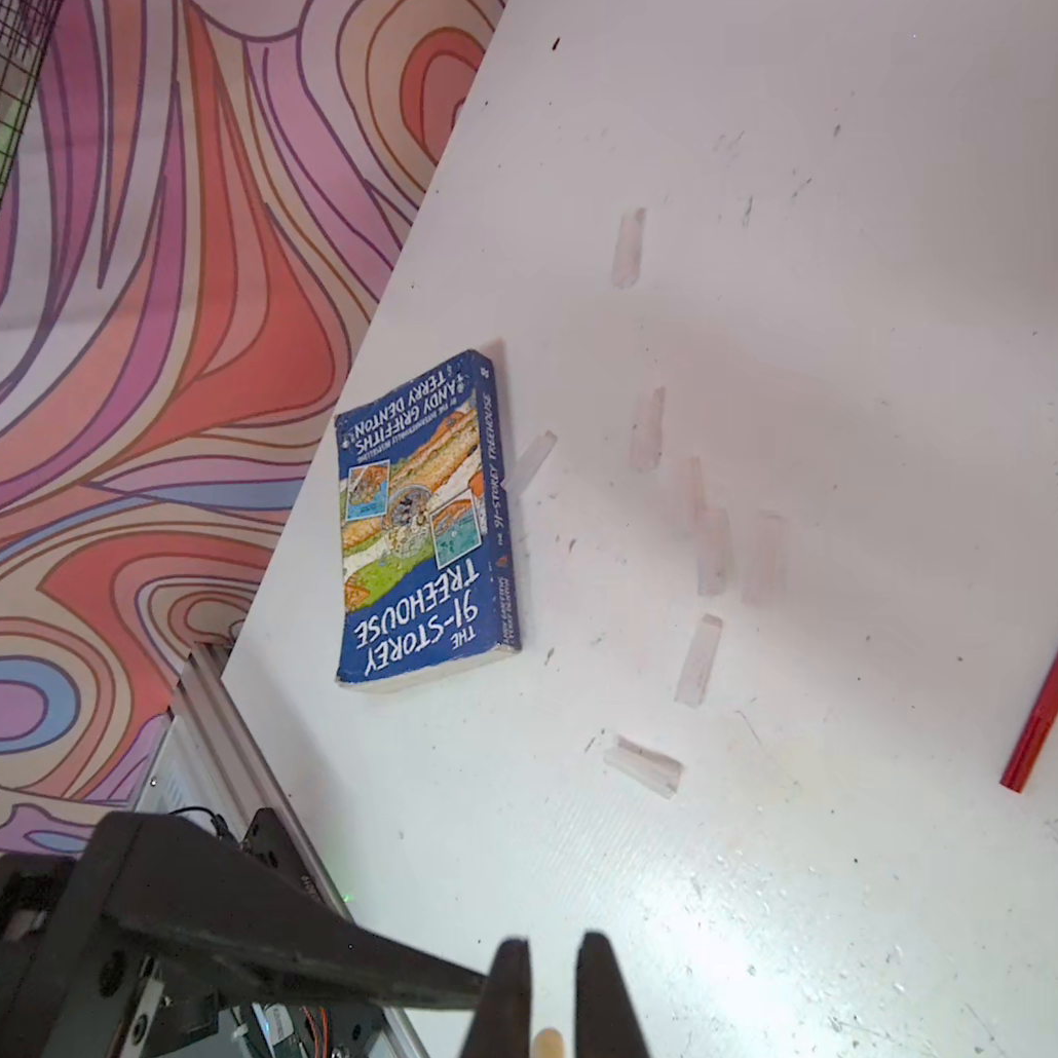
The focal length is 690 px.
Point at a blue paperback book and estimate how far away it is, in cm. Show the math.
Location: (426, 537)
Edge pixels: (405, 385), (430, 676)
Size in pixels = √((430 - 405)² + (676 - 385)²) = 292 px
True size ≈ 20.1 cm
Depth = focal length × true size / size in pixels = 690 × 20.1 / 292 = 47.5 cm
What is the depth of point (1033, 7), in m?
0.31
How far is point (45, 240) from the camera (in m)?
0.49
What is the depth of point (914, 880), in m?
0.28
